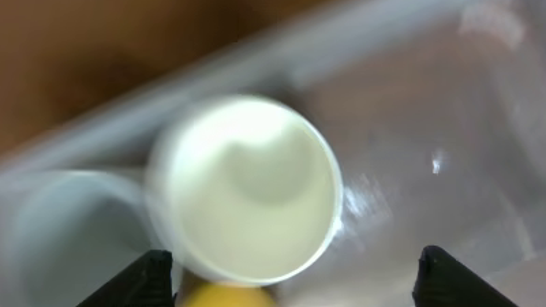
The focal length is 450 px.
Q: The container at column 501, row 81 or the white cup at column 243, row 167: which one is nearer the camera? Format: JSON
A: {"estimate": "white cup"}
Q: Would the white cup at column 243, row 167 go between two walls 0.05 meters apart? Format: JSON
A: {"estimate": false}
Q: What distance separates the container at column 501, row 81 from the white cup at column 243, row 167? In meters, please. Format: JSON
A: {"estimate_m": 0.179}
